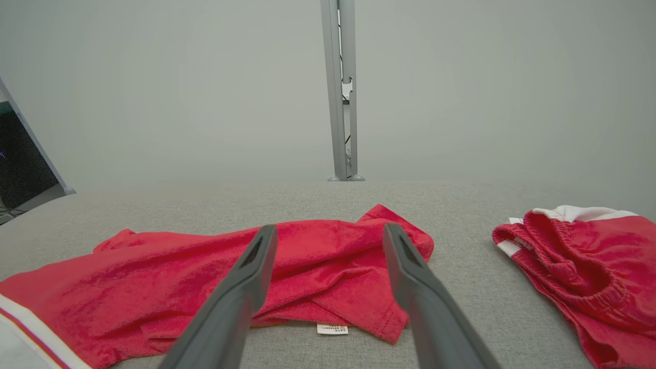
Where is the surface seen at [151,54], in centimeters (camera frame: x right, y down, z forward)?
(-45.0, -33.2, 68.6)

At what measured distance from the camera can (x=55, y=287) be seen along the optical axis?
21.2 centimetres

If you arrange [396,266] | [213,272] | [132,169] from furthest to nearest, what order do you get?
[132,169]
[213,272]
[396,266]

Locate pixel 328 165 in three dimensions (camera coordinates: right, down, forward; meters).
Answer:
(-0.001, -0.054, 0.772)

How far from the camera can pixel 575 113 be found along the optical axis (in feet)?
2.042

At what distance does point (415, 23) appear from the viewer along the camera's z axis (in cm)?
59.8

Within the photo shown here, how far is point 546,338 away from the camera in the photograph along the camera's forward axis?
0.189 metres

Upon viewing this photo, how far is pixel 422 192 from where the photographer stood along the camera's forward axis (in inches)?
16.14

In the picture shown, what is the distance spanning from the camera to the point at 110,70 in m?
0.716

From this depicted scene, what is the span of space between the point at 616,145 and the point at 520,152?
22.4 cm

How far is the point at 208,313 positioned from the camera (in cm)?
6.4

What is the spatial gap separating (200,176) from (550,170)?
1.005 metres

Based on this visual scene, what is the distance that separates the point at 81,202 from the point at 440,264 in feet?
2.098

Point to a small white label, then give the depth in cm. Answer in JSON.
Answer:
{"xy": [333, 328], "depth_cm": 20.5}

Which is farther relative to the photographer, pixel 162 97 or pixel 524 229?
pixel 162 97

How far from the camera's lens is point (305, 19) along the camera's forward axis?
24.32 inches

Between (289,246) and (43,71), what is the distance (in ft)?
3.271

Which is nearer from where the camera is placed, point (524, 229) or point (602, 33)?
point (524, 229)

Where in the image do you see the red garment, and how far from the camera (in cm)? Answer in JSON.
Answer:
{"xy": [199, 283], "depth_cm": 21.9}
